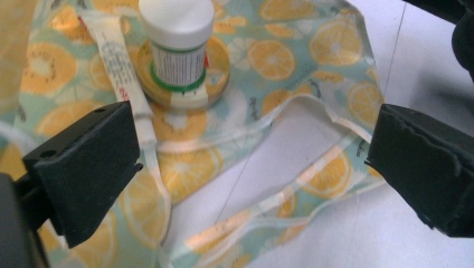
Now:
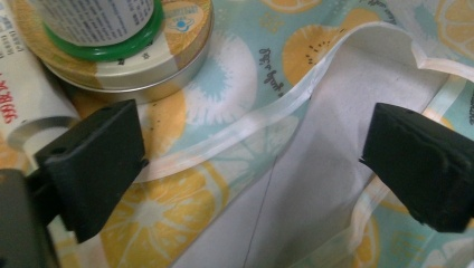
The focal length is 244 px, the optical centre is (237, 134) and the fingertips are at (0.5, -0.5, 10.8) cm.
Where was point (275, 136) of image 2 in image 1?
[250, 140]
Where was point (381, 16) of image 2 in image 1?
[313, 91]
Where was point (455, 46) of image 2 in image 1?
[354, 113]
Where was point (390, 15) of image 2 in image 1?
[318, 92]
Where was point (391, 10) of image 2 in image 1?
[320, 90]
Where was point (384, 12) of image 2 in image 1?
[315, 90]
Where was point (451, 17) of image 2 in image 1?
[355, 98]
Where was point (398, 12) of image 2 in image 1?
[324, 91]
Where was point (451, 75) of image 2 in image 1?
[349, 128]
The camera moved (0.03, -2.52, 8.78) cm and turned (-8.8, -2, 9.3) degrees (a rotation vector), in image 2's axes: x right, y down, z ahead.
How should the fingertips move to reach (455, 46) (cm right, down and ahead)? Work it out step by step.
In image 1: (354, 113)
Lens distortion: small
With the camera's turn undone = (354, 113) rotated by (8.8, 2, -9.3) degrees = (360, 53)
Parallax in x = 360 - 455 = -95 px
Pixels from centre = 360 - 237 = 123 px
Depth = (focal length × move right - pixels from centre × move ahead) / parallax = (244 × 0.03 - 123 × 8.78) / (-95) = (7.32 - 1079.94) / (-95) = -1072.62 / (-95) = 11.3 cm
Right of the camera = (x - centre x) × depth / focal length = (455 - 237) × 11.3 / 244 = 10.1 cm
Down from the camera = (y - centre y) × depth / focal length = (46 - 134) × 11.3 / 244 = -4.1 cm
From the fingertips = (right, down, depth) - fingertips = (10.1, -4.1, 11.3) - (0.5, -0.5, 10.8) = (9.6, -3.6, 0.5) cm
Is that point where the fingertips would close? no
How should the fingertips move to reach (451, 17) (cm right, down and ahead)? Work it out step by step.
In image 1: (355, 98)
Lens distortion: small
With the camera's turn undone = (355, 98) rotated by (8.8, 2, -9.3) degrees = (360, 37)
Parallax in x = 360 - 451 = -91 px
Pixels from centre = 360 - 237 = 123 px
Depth = (focal length × move right - pixels from centre × move ahead) / parallax = (244 × 0.03 - 123 × 8.78) / (-91) = (7.32 - 1079.94) / (-91) = -1072.62 / (-91) = 11.8 cm
Right of the camera ≈ 10.5 cm
Down from the camera ≈ -5.7 cm
From the fingertips = (right, down, depth) - fingertips = (10.5, -5.7, 11.8) - (0.5, -0.5, 10.8) = (10.0, -5.2, 1.0) cm
Is that point where the fingertips would close? no
